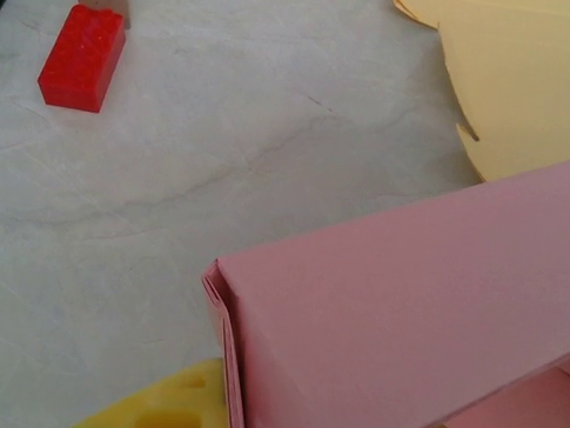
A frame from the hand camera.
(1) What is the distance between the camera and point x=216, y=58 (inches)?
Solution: about 11.7 in
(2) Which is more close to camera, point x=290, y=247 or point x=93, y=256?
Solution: point x=290, y=247
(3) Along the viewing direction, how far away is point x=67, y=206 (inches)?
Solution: about 9.0 in
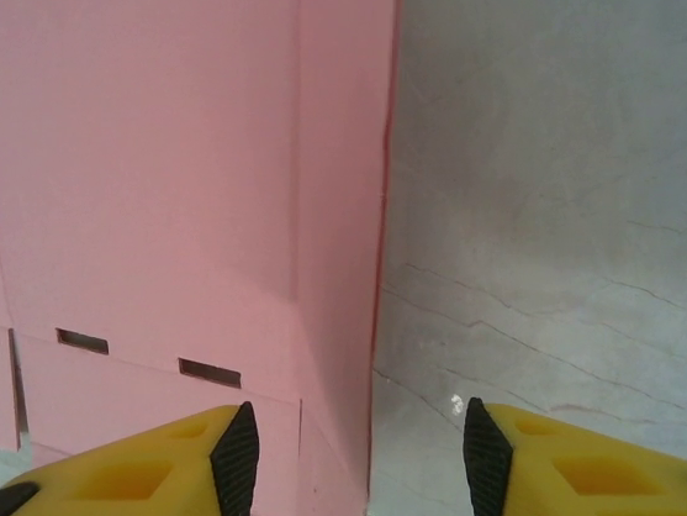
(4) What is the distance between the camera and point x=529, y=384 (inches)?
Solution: about 5.4 in
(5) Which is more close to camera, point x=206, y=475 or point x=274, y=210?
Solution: point x=206, y=475
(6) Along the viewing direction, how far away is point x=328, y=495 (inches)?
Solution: about 6.0 in
